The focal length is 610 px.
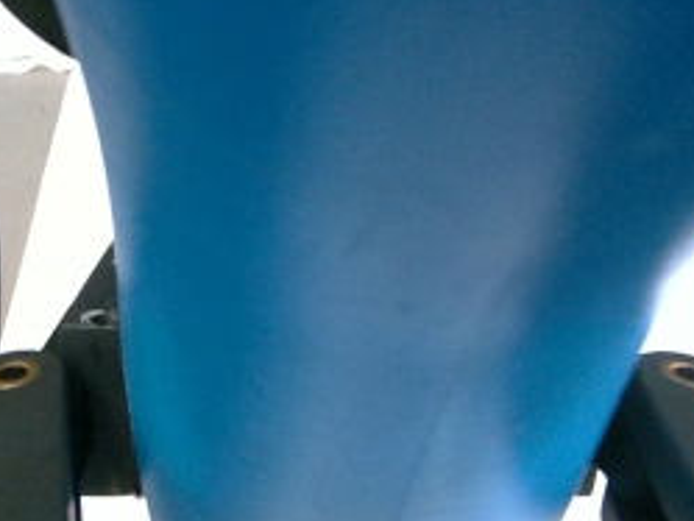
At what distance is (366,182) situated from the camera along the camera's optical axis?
0.152 feet

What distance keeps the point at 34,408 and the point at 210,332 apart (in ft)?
0.084

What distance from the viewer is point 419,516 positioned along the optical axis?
0.072 m

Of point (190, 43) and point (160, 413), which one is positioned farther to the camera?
point (160, 413)

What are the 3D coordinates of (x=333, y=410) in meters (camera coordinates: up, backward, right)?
(-0.015, -0.061, -0.002)

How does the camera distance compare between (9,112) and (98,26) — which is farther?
(9,112)

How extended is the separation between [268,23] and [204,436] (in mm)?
45

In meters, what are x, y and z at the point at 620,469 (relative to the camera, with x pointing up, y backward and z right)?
(-0.025, -0.079, 0.032)

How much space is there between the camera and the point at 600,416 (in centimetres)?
7.2

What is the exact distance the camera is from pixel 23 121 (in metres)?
1.352

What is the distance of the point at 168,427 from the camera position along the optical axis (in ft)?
0.221

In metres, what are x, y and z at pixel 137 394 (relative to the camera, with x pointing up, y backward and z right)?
(-0.016, -0.069, -0.024)

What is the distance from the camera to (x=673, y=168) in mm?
49

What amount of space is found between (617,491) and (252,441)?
0.046 meters

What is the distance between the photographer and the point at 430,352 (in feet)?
0.189

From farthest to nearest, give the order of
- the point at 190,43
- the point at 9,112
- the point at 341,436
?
the point at 9,112
the point at 341,436
the point at 190,43

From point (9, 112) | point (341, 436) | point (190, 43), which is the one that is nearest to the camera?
point (190, 43)

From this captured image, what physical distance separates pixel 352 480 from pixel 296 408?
1.3cm

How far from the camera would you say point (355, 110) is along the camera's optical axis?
0.139 feet

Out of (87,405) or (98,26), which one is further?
(87,405)

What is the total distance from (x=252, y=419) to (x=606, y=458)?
0.047 metres

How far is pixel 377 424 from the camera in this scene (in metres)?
0.063
